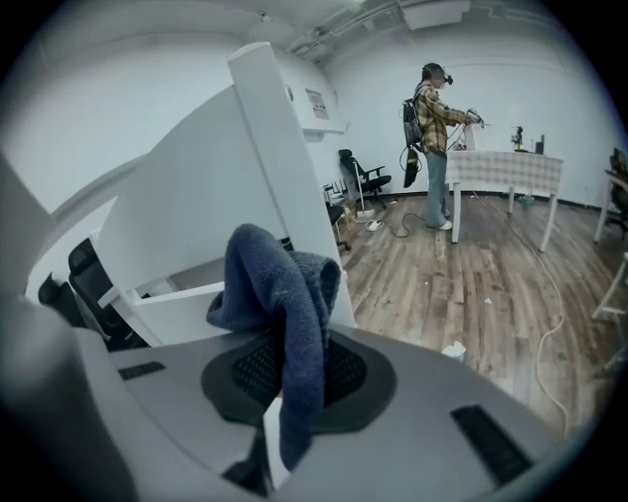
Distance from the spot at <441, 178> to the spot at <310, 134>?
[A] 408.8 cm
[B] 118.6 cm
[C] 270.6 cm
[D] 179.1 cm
D

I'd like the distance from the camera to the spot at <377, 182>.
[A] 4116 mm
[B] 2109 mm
B

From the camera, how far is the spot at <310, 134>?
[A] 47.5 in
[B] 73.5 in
B

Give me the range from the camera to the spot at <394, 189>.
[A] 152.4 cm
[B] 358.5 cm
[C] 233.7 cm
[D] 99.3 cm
C

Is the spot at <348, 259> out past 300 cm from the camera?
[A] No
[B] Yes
A

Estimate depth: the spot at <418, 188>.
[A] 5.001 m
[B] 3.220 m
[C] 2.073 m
C

